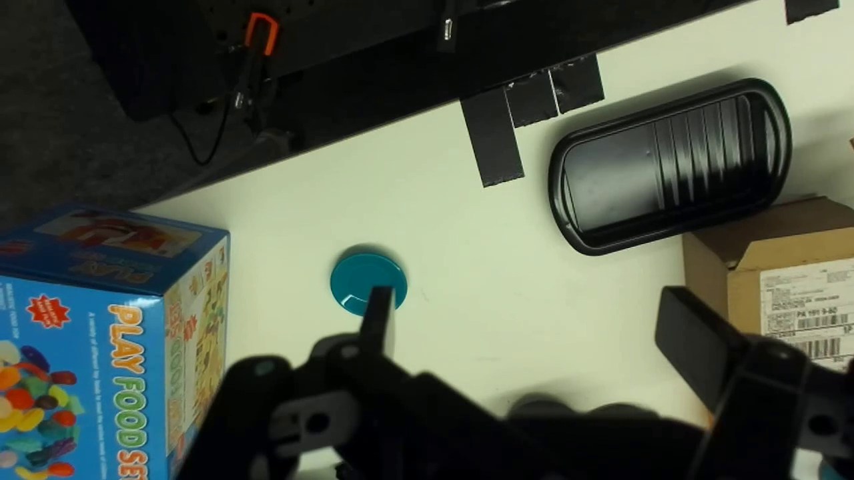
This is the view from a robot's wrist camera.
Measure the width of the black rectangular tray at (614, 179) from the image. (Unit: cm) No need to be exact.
approximately 15 cm
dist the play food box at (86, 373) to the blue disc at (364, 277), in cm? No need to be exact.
approximately 31 cm
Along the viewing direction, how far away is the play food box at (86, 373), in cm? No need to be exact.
approximately 52 cm
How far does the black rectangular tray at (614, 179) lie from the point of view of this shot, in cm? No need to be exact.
approximately 56 cm
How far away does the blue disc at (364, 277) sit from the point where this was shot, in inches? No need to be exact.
approximately 25 in
